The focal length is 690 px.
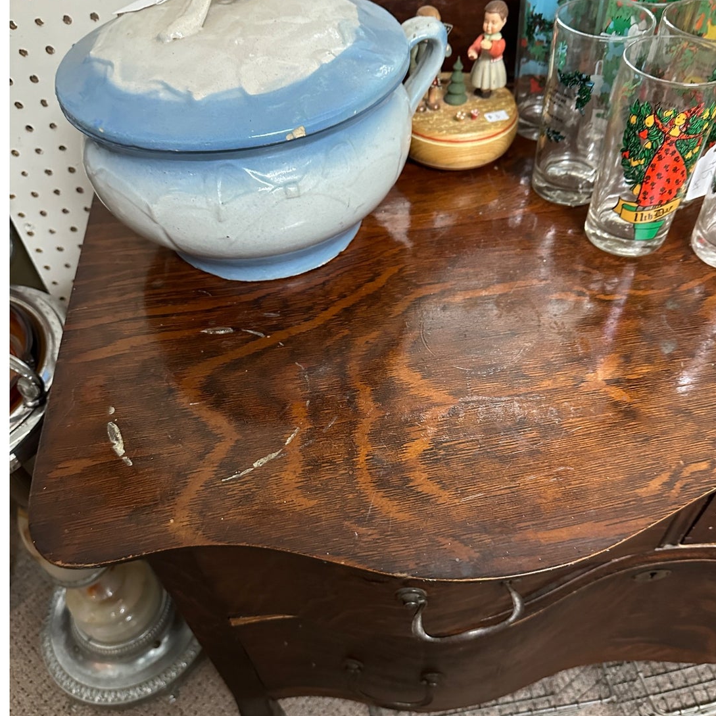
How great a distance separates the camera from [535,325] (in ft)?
2.04

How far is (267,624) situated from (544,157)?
23.6 inches

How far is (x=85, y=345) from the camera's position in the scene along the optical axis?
638 millimetres

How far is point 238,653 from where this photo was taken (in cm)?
80

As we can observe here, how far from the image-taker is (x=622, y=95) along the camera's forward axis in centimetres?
63

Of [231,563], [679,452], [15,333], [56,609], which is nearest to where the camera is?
[679,452]

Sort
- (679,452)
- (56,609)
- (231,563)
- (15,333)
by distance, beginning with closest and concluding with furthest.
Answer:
(679,452)
(231,563)
(15,333)
(56,609)

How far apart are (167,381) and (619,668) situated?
0.97 meters

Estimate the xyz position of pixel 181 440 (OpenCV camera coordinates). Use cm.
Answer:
(-14, 7, 55)

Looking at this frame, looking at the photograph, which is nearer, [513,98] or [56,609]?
[513,98]

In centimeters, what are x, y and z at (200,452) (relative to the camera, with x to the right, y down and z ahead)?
(-12, 7, 55)

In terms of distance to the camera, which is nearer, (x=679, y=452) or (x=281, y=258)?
(x=679, y=452)

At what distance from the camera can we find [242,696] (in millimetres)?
901

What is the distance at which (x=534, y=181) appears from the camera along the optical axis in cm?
77

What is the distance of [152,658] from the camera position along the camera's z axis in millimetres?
1128

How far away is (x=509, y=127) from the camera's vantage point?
770 mm

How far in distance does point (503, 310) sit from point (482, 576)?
26cm

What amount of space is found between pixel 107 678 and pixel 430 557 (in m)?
0.88

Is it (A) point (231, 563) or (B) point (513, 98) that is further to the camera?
(B) point (513, 98)

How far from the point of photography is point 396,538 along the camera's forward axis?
0.49 m

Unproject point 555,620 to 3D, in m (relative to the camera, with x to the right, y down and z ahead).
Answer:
(0.23, 0.31, 0.80)

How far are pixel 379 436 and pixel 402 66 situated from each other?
31 cm

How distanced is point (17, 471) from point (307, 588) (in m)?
0.58
